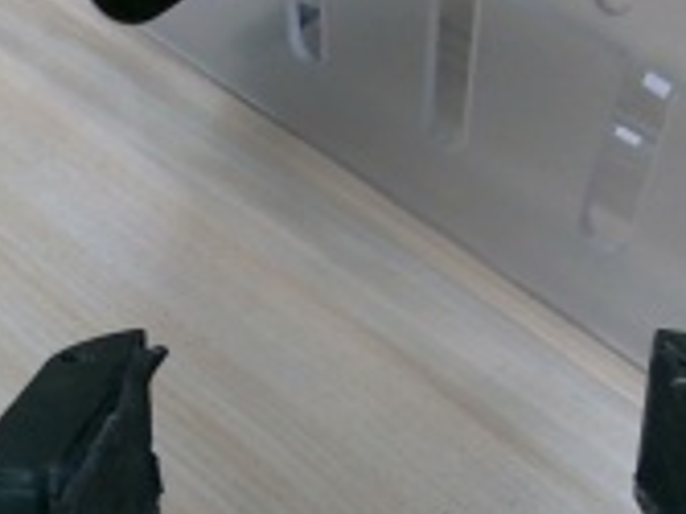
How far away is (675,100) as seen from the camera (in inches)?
5.73

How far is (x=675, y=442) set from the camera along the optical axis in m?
0.093

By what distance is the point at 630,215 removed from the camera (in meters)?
0.167

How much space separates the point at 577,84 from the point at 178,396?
97 mm

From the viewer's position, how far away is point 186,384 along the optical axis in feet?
0.603

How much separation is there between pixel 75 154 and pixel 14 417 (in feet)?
0.512

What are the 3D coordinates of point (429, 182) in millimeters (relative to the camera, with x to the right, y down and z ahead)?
(19, -16, 204)

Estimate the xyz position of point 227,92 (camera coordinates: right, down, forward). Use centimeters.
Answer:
(-3.1, -4.3, 24.0)

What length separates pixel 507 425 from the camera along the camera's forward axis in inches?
7.12

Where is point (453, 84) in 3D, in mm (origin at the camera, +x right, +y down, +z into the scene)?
(22, -33, 179)

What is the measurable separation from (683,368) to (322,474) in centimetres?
9.4

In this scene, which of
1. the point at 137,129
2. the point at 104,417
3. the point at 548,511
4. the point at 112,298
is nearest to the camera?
the point at 104,417

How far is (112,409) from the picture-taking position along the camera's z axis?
0.083 m

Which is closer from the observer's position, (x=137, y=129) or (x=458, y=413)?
(x=458, y=413)

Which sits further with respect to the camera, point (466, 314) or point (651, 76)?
point (466, 314)

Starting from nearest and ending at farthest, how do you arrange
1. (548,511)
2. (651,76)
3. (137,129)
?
(651,76), (548,511), (137,129)

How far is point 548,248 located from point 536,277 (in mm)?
11

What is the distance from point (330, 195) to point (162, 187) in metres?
0.041

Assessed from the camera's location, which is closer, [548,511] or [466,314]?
[548,511]

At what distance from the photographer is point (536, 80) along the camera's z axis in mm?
164

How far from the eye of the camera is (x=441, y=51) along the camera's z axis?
17.6 cm

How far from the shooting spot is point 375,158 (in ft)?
0.696

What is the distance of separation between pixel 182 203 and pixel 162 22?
0.192ft
